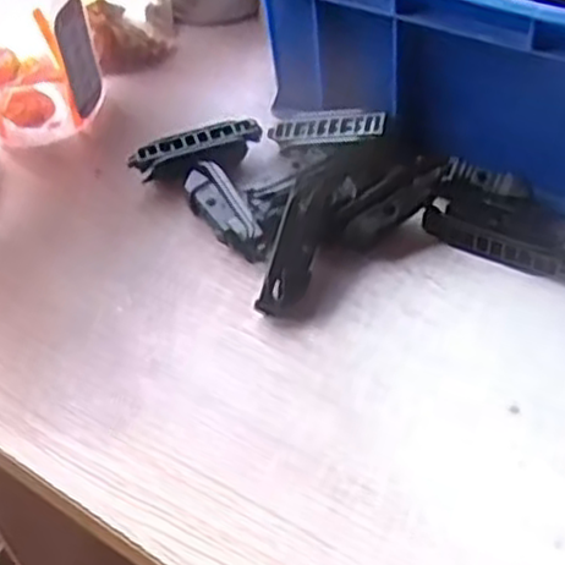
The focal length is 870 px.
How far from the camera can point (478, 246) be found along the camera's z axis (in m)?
0.458

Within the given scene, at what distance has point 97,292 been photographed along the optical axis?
0.473 meters

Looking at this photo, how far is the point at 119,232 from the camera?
0.504m

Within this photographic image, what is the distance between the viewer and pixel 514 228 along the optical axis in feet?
1.513

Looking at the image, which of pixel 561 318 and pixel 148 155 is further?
pixel 148 155

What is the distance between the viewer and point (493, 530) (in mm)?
370

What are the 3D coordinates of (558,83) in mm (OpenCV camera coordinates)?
(136, -98, 428)

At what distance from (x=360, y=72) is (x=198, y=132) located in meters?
0.101

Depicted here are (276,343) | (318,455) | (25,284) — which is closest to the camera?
(318,455)

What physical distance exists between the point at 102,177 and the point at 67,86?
6.1cm

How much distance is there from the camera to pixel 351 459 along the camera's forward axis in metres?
0.396

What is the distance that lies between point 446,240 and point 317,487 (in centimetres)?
15.3

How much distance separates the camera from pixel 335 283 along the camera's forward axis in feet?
1.516

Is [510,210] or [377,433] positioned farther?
[510,210]

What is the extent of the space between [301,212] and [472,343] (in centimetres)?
11.0

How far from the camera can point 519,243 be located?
452 millimetres

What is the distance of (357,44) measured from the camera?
47.2 centimetres

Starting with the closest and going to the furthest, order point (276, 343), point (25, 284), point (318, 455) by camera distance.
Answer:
point (318, 455) < point (276, 343) < point (25, 284)

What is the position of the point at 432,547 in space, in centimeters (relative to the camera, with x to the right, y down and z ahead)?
(6.2, 10.9, 36.7)

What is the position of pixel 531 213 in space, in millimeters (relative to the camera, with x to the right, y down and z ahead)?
(134, -38, 471)

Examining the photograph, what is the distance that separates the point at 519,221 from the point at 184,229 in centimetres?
18.5

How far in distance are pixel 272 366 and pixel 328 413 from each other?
0.126 feet
